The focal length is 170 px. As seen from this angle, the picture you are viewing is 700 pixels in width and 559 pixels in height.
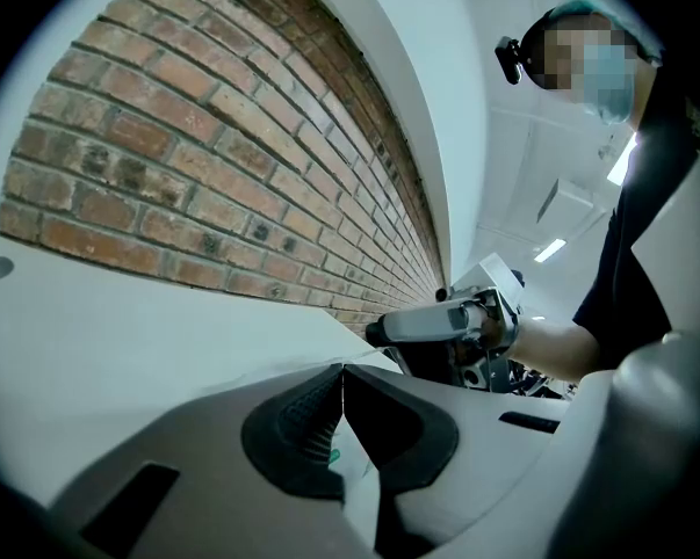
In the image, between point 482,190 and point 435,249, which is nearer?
point 435,249

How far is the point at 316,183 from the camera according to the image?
0.395 meters

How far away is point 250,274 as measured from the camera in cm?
35.6

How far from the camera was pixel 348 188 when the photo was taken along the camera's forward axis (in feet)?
1.577

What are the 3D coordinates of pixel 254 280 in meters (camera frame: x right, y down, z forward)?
(-0.217, 0.001, 0.369)

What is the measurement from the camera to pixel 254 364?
8.90 inches

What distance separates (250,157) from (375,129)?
41.0 cm

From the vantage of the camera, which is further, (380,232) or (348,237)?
(380,232)

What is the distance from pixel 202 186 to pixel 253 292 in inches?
9.78

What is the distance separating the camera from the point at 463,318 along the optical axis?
15.2 centimetres

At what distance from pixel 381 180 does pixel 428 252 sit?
3.297 ft

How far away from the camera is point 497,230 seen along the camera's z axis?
10.426ft

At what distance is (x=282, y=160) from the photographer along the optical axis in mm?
309

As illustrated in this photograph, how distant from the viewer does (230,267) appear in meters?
0.315

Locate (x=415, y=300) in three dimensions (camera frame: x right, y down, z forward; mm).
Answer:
(658, 216, 1709)

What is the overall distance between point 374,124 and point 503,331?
24.32 inches

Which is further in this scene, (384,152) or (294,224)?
(384,152)

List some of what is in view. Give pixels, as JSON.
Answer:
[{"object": "pack", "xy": [362, 491]}]
